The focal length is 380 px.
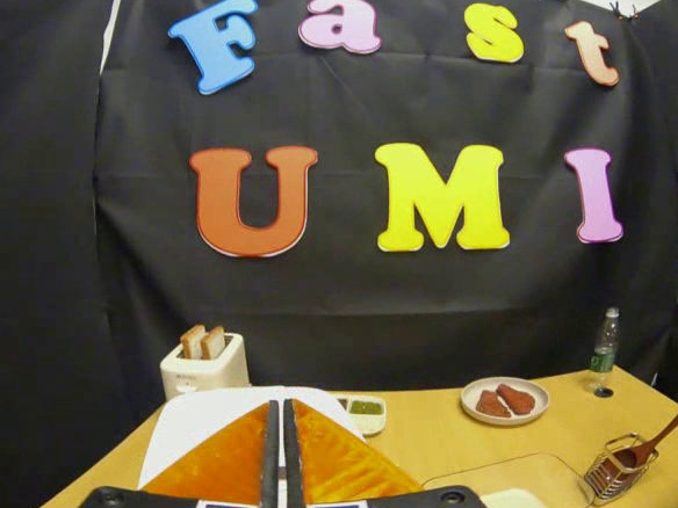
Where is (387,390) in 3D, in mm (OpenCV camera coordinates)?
(128, 389, 873)

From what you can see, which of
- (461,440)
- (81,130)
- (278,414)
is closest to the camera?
(278,414)

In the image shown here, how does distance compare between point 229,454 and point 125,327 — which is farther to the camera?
point 125,327

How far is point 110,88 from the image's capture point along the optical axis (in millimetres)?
773

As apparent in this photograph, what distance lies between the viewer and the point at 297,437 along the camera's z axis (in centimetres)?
11.3

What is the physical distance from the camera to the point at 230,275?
842 millimetres

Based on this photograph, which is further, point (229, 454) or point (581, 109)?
point (581, 109)

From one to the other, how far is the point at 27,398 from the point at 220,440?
2.769 feet

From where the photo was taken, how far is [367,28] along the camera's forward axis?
2.640 feet

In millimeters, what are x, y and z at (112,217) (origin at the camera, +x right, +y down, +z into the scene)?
(-567, -101, 800)

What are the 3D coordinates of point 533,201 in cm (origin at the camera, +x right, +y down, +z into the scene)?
(49.2, -14.3, 83.1)

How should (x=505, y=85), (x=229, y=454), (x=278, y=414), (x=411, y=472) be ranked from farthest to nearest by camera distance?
(x=505, y=85) > (x=411, y=472) > (x=278, y=414) > (x=229, y=454)

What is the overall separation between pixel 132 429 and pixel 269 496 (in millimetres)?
1086

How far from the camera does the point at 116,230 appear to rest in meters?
0.809

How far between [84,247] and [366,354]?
2.475 feet

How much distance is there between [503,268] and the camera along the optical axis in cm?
84.9

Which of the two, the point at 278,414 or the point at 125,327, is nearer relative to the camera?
the point at 278,414

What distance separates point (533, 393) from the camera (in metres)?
0.653

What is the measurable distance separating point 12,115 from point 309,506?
3.039 ft

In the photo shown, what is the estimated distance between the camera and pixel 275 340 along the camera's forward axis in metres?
0.856

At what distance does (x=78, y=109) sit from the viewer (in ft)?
2.275

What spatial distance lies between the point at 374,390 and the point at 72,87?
3.825ft

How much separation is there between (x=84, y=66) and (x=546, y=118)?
1224 millimetres
